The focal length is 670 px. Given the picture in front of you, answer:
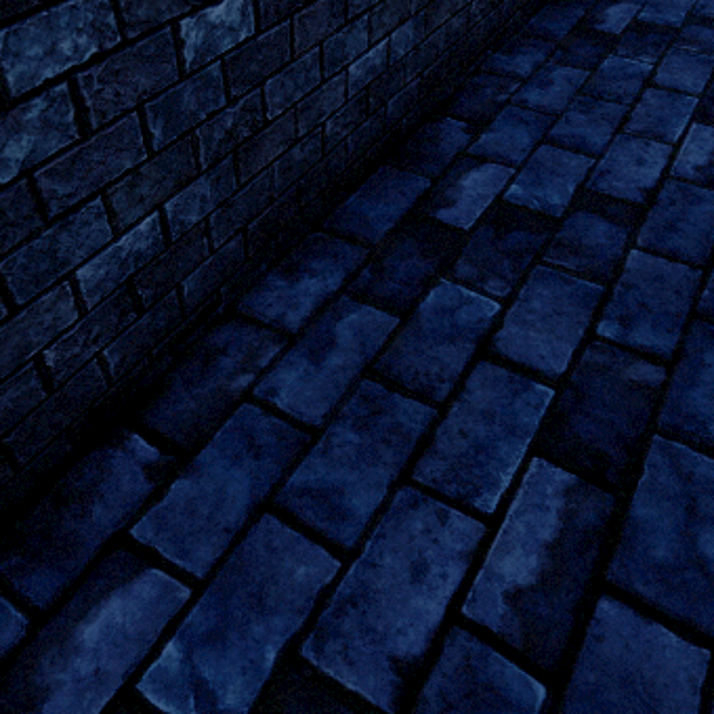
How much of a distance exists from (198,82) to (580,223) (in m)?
1.61

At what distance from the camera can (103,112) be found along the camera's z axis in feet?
4.83

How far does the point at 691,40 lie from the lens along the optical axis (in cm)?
376

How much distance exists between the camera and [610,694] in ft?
5.13

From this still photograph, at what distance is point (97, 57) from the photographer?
4.57 ft

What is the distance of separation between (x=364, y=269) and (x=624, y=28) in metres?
2.66

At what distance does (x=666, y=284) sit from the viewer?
2414 millimetres

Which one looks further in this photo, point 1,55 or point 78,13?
point 78,13

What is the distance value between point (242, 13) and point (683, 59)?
283 cm

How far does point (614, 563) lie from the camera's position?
175 centimetres

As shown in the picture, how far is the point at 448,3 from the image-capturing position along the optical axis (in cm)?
290

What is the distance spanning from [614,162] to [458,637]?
2.15 meters

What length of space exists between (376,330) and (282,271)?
443 millimetres

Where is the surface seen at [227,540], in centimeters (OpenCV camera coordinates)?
(-33, 46, 174)

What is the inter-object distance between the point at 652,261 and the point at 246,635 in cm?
188

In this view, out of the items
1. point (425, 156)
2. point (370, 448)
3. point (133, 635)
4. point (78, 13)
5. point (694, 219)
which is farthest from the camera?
point (425, 156)

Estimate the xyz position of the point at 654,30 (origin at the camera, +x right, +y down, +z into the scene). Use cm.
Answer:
(173, -193, 388)

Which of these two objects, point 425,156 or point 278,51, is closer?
point 278,51

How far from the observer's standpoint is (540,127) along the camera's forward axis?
309 cm

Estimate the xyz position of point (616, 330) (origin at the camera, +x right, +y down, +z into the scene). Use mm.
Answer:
(836, -99, 2255)

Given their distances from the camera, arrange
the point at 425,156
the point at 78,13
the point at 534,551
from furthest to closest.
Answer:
the point at 425,156 → the point at 534,551 → the point at 78,13

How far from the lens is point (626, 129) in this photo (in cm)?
312

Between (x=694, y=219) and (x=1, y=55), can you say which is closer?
(x=1, y=55)
